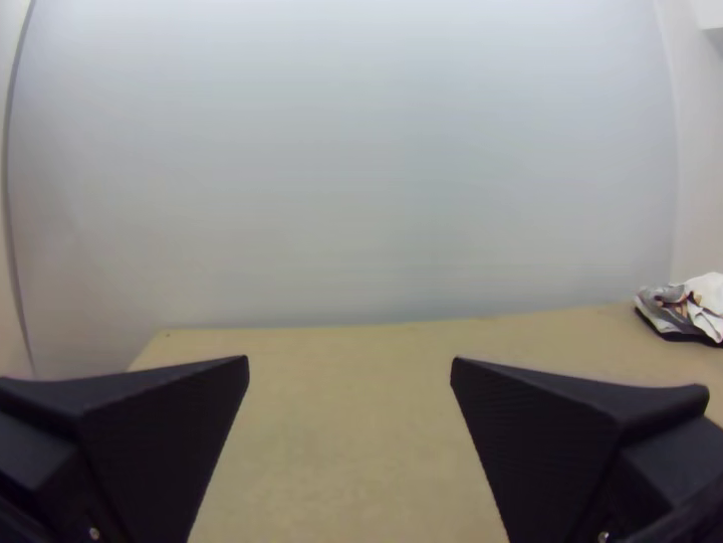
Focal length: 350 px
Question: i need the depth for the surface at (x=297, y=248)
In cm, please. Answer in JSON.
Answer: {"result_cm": 58}

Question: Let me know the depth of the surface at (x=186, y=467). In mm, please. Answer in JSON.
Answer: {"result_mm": 64}

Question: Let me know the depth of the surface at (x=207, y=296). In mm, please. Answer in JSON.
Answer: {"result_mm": 564}

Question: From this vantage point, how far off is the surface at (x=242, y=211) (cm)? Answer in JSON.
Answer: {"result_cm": 55}

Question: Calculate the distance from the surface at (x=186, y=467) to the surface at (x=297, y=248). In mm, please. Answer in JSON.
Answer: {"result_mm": 530}

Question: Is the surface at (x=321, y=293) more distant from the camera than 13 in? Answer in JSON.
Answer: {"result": true}

